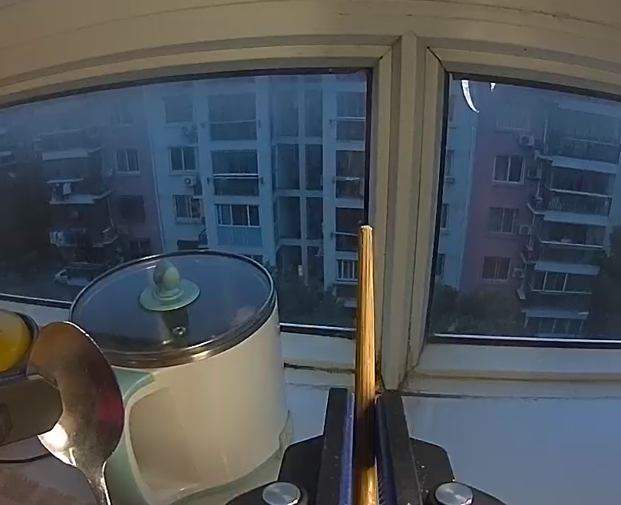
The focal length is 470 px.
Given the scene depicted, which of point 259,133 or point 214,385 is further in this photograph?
point 259,133

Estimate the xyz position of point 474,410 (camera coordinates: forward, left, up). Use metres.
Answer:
(0.434, -0.163, -0.159)

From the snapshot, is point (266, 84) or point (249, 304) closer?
point (249, 304)

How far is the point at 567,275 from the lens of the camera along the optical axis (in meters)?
0.448

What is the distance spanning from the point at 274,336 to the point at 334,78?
0.786ft

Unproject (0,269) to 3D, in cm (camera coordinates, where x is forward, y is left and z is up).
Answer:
(60.6, 47.3, -1.9)

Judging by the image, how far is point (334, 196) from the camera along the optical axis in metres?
0.468

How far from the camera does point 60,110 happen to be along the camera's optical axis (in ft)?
1.583

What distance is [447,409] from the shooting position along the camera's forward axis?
0.441 metres

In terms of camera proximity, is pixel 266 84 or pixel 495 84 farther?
pixel 266 84

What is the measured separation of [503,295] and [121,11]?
47.3 centimetres

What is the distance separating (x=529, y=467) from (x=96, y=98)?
0.576 meters

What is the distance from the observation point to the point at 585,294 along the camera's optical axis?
45.2 centimetres

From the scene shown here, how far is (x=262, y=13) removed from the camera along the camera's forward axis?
1.139 ft

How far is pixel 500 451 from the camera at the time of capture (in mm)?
380

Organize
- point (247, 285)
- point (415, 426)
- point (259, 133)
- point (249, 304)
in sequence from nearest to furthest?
1. point (249, 304)
2. point (247, 285)
3. point (415, 426)
4. point (259, 133)

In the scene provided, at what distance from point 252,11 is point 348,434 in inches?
13.70

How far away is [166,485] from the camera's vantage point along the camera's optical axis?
0.310 m

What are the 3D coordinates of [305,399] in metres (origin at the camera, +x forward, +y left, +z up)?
(0.464, 0.006, -0.149)

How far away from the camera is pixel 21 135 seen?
0.506 metres

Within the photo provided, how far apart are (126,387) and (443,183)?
1.064 ft

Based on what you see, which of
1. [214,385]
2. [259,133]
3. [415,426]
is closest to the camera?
[214,385]

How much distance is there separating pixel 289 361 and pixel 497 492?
0.844 ft
